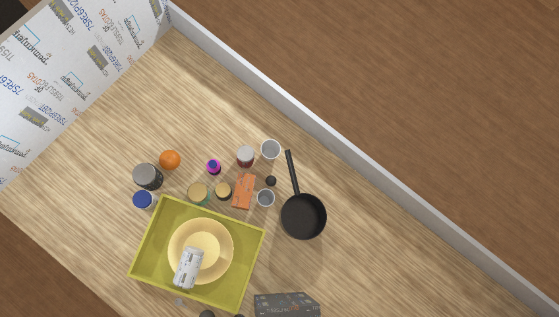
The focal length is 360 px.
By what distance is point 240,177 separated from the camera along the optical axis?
1.349m

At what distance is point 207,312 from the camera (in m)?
1.263

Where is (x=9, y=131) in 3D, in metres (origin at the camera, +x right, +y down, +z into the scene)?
(-0.863, -0.085, 1.161)

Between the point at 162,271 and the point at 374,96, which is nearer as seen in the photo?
the point at 162,271

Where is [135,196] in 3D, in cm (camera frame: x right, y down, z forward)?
(-49.4, 13.0, 124.7)

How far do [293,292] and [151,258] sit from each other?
0.534 m

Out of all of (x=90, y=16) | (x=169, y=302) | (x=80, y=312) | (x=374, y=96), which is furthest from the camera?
(x=374, y=96)

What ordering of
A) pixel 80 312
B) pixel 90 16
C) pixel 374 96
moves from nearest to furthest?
pixel 90 16 → pixel 80 312 → pixel 374 96

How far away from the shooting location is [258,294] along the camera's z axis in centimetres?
132.3

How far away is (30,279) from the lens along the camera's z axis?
2041mm

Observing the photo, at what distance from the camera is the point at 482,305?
1.410 m

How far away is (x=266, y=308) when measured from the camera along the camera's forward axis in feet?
3.456

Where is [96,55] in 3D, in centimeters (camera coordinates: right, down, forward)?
(-63.7, -35.9, 126.4)

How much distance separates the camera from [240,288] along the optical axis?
133.0 centimetres

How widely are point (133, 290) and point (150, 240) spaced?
180 mm

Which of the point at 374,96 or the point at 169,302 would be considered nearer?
the point at 169,302

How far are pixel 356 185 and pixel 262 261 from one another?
1.567ft

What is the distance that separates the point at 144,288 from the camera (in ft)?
4.265

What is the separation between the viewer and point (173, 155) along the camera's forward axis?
53.14 inches

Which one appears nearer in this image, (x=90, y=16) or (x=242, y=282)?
(x=90, y=16)

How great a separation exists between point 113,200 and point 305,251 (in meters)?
0.747

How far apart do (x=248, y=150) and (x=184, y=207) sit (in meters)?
0.331

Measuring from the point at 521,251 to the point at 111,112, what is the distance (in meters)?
2.561
